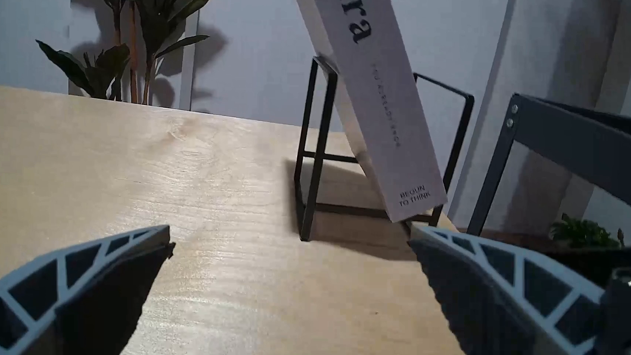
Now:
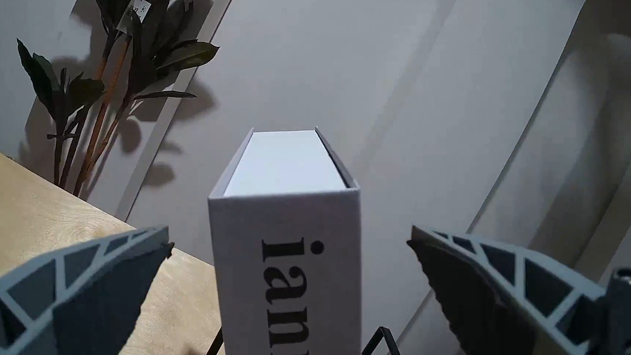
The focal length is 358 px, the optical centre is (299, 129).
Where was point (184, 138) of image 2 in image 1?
[210, 82]
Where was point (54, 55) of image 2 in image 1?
[72, 46]
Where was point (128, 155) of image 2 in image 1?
[168, 109]
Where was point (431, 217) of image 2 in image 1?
[452, 76]
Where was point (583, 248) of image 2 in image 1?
[605, 63]
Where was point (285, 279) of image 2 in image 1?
out of view
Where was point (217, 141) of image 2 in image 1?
[240, 74]
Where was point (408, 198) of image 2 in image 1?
[426, 65]
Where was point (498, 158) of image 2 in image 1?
[498, 3]
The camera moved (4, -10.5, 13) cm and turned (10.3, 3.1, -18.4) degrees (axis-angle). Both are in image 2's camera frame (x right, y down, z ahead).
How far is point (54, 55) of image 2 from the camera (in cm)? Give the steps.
Same point in image 1: (72, 46)
Lens distortion: too large to triangulate
Depth by eye ≈ 129.2 cm
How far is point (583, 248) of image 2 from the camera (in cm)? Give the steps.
Same point in image 1: (605, 63)
Lens distortion: too large to triangulate
Depth by eye ≈ 163.3 cm
